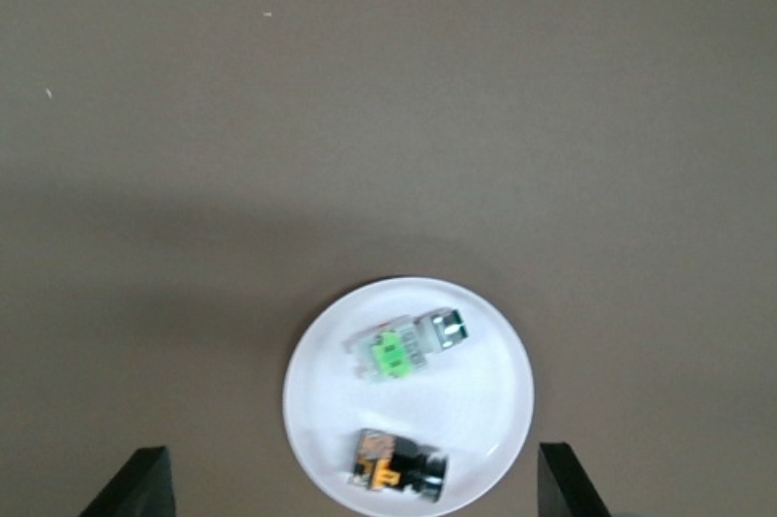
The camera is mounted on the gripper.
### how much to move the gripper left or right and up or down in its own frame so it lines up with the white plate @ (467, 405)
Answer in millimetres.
Shift 69 mm right and 111 mm down.

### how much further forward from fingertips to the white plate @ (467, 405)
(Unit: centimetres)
30.3 cm or so.

